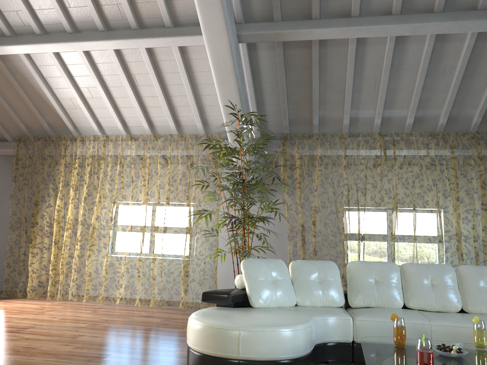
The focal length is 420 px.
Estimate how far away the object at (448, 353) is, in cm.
237.2
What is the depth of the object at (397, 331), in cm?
259.0
